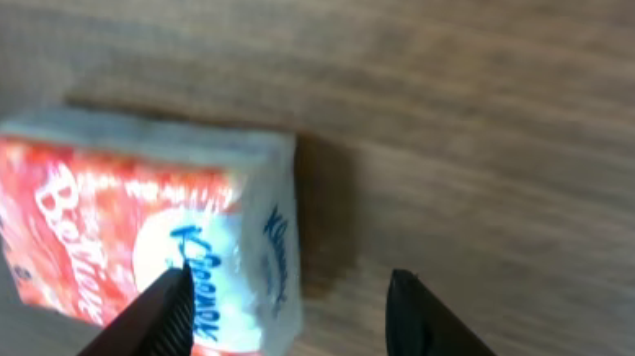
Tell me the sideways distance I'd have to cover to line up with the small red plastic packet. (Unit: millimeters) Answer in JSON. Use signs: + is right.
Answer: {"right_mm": -32}
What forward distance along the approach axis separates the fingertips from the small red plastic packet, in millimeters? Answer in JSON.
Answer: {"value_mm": 15}
